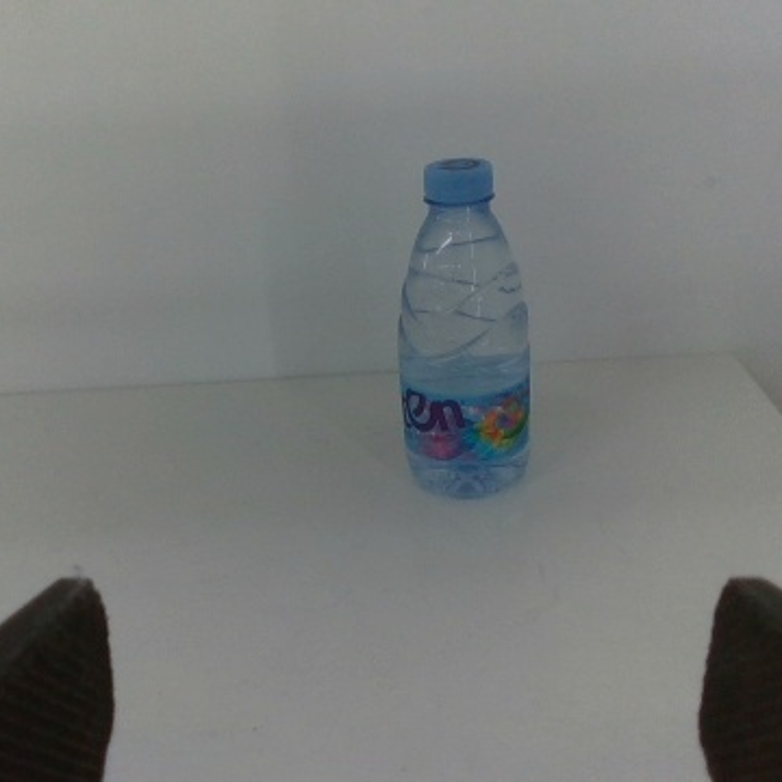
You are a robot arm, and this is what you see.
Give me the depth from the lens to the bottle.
0.463 m
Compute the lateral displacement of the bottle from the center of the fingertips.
right 0.044 m
